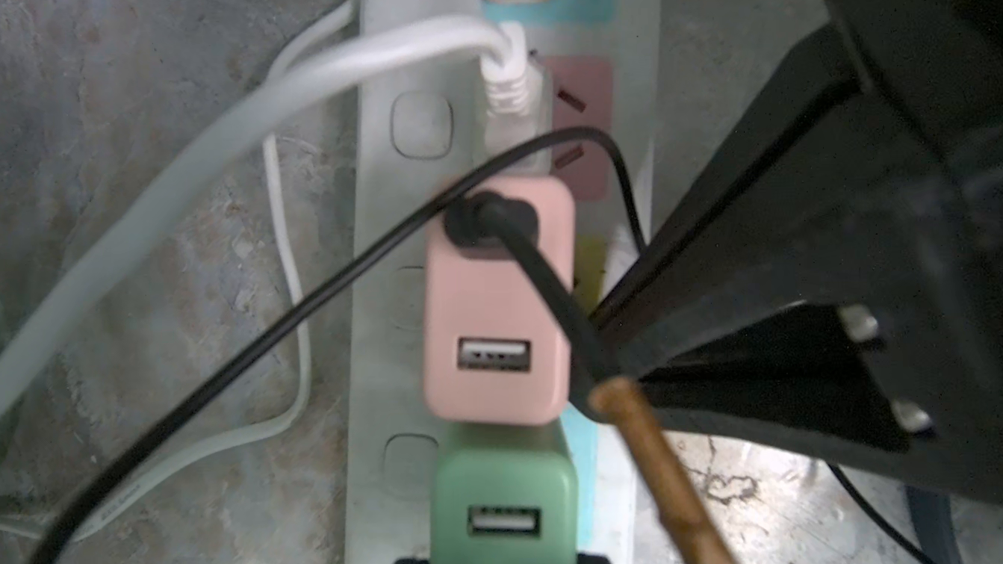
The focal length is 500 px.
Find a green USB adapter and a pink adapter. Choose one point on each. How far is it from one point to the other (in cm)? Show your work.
Green USB adapter: at (501, 523), depth ≈ 7.8 cm
Pink adapter: at (498, 305), depth ≈ 8.3 cm
Gap in the image plane ≈ 3.1 cm
Depth gap = 8.3 − 7.8 = 0.5 cm
Distance = √(gap in the image plane² + depth gap²) = √(3.1² + 0.5²) = 3.1 cm
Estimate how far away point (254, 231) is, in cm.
16.2
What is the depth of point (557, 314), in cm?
7.1
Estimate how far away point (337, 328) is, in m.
0.16
